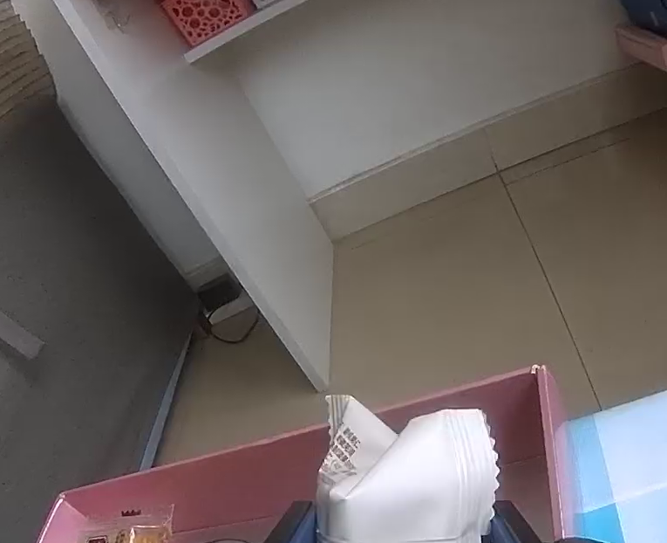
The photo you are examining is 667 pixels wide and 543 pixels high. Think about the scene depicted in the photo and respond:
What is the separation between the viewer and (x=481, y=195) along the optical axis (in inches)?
42.49

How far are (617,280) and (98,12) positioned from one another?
697mm

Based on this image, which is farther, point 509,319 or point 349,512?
point 509,319

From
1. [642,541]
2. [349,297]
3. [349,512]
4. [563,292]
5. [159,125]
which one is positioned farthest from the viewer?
[349,297]

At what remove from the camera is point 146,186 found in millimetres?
1092

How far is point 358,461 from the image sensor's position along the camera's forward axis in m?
0.13

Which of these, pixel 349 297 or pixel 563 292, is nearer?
pixel 563 292

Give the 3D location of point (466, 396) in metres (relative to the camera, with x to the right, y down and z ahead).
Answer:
(0.045, 0.042, 0.215)

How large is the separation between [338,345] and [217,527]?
66.0 centimetres

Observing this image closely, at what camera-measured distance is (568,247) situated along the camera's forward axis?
2.830 ft

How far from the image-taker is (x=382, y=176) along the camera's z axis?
3.731 ft

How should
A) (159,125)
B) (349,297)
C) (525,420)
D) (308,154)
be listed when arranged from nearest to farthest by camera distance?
(525,420) < (159,125) < (349,297) < (308,154)

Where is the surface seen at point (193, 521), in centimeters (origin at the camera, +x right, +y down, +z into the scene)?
(-6.8, 11.5, 28.5)

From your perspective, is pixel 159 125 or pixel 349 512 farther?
pixel 159 125

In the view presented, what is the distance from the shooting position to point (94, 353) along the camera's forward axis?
2.751 feet

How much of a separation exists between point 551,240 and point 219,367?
550 millimetres

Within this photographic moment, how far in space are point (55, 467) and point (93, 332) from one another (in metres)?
0.22

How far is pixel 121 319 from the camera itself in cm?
92.7

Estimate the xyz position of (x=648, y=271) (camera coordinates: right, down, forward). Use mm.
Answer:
(392, -10, 748)

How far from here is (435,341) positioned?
83.8cm

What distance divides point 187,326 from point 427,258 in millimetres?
420

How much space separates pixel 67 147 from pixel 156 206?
0.678ft

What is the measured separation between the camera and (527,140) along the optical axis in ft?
3.58
